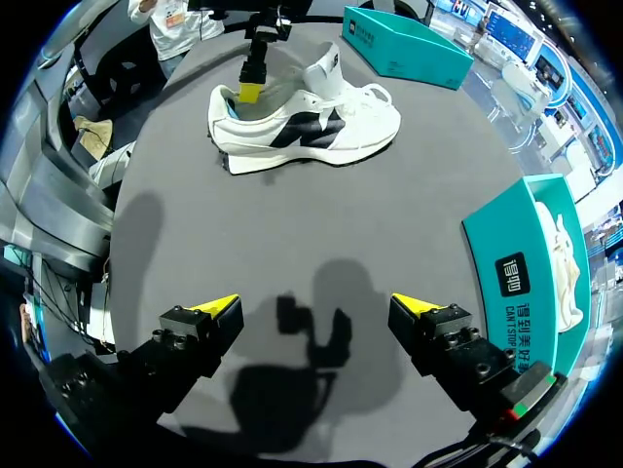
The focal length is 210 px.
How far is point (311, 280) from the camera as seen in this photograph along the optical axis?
23.9 centimetres

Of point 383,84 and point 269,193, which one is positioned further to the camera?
point 383,84

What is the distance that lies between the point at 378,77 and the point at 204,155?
0.446 m

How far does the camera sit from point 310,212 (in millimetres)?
270

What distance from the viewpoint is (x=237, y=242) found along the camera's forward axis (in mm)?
251

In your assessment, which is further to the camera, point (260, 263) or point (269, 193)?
point (269, 193)

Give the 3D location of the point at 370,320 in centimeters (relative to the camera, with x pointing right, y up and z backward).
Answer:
(6.5, -11.4, -22.3)

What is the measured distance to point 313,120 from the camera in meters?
0.231

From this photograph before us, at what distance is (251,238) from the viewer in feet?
0.834

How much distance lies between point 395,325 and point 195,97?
0.560 m

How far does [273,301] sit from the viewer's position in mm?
228

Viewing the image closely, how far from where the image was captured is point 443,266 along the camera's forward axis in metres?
0.249

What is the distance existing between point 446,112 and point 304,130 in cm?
40.1

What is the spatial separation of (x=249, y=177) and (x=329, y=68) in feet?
0.608

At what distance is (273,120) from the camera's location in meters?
0.214

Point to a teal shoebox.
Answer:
[511, 283]

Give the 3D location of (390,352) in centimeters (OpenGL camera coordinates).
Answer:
(9.3, -15.8, -20.8)

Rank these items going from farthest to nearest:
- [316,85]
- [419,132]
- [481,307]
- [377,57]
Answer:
[377,57], [419,132], [481,307], [316,85]
